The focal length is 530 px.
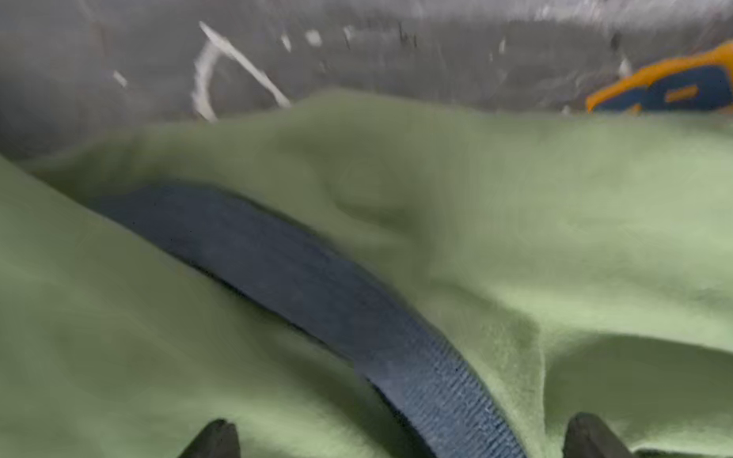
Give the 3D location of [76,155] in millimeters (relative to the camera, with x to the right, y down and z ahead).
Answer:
(-75, -19, 143)

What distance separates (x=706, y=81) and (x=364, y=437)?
130 millimetres

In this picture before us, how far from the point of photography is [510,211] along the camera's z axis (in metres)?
0.137

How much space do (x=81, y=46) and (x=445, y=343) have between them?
0.377 feet

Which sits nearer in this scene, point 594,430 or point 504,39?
point 594,430

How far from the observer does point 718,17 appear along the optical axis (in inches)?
5.68

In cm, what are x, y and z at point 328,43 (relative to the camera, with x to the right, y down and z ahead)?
(-1.0, -4.8, 14.0)

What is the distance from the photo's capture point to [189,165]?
0.141 metres

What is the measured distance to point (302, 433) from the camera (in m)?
0.126

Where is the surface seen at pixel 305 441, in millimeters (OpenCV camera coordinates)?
(-13, 43, 126)

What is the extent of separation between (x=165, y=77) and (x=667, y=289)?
14.5 cm

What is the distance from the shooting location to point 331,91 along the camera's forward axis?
0.141 meters

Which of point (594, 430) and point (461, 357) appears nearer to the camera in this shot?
point (594, 430)

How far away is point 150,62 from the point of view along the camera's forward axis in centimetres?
13.9

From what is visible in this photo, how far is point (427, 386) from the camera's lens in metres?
0.128

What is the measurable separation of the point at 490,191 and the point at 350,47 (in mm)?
52

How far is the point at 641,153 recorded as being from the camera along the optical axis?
0.133m

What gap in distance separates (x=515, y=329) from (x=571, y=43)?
76mm

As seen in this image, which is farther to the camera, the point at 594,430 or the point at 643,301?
the point at 643,301

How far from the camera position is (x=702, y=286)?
0.142 m
